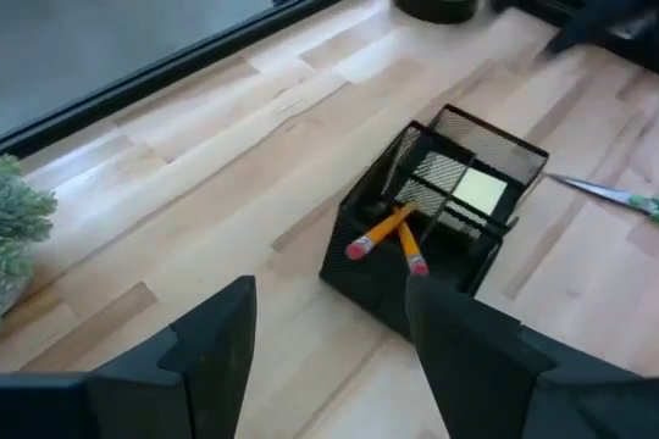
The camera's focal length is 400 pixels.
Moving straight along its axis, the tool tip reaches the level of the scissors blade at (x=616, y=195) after 0.28 metres.
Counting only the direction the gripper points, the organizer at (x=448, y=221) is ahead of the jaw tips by 0.23 metres.
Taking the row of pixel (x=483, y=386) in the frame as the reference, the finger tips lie above it.
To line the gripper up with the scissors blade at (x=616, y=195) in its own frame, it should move 0.31 metres to the right and 0.05 metres down.
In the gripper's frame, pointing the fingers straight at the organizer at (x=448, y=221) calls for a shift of 0.12 metres to the right and 0.06 metres down.
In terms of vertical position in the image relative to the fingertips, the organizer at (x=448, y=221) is further up.
